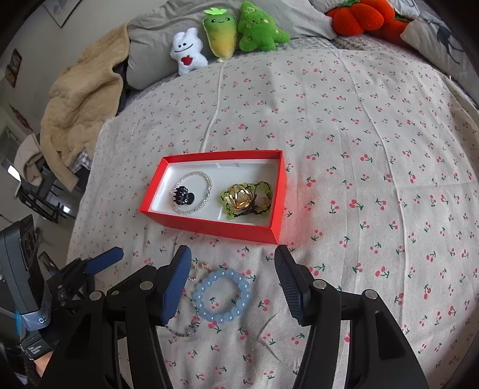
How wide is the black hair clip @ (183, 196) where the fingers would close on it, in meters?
0.028 meters

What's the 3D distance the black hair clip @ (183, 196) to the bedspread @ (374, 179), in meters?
0.248 meters

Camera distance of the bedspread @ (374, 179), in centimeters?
18.6 centimeters

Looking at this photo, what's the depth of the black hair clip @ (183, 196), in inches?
8.9 inches

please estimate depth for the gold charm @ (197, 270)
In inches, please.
8.8 inches

